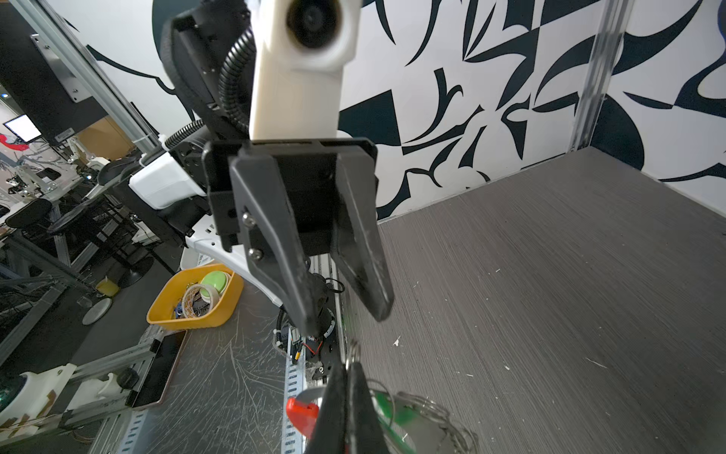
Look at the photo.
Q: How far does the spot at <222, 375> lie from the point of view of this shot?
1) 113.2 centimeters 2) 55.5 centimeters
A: 2) 55.5 centimeters
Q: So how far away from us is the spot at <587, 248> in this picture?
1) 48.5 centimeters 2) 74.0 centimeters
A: 1) 48.5 centimeters
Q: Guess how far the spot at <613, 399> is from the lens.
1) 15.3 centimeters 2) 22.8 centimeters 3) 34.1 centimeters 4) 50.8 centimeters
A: 3) 34.1 centimeters
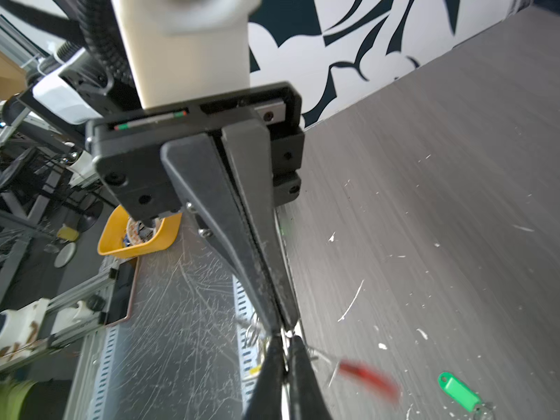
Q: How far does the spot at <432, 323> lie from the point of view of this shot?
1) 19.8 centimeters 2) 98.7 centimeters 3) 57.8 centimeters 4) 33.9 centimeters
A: 4) 33.9 centimeters
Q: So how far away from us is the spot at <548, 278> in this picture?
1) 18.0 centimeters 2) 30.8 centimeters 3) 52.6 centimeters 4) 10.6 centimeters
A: 2) 30.8 centimeters
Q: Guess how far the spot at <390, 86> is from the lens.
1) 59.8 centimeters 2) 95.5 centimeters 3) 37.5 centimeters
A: 1) 59.8 centimeters
